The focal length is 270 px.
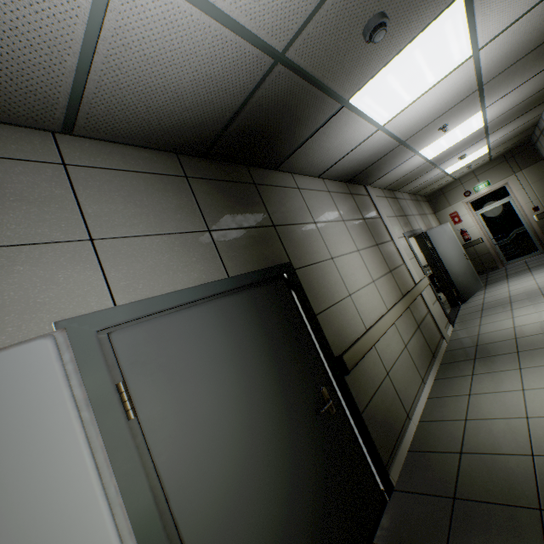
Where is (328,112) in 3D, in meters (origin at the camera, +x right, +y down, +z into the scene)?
(0.53, -1.49, 2.54)

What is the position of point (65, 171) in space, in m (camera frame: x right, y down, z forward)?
(-1.19, -0.58, 1.56)

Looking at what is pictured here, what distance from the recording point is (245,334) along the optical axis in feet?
6.40

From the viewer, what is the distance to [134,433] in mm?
1295

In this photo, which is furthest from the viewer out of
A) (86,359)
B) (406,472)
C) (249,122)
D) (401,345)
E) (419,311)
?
(419,311)

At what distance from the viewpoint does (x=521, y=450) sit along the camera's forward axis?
2.19 meters

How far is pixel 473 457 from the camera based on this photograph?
7.60 feet

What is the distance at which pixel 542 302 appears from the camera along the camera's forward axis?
485cm

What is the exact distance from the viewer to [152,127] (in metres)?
1.85

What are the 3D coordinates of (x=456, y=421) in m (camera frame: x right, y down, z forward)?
(1.93, 1.56, 2.85)

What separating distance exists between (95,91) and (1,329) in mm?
1269

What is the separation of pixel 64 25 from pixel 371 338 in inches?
130

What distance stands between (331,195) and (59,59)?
3.35m

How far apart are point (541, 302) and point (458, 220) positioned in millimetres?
5448

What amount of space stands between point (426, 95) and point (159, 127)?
114 inches

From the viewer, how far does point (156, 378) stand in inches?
56.9

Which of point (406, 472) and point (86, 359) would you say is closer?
point (86, 359)

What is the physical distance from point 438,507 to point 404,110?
3785 mm

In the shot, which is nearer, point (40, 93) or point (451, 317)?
point (40, 93)

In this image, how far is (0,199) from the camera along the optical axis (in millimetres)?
1301

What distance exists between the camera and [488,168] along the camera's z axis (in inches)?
345

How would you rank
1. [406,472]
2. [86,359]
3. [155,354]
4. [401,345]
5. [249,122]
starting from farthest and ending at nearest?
[401,345], [406,472], [249,122], [155,354], [86,359]

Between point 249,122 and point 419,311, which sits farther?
point 419,311
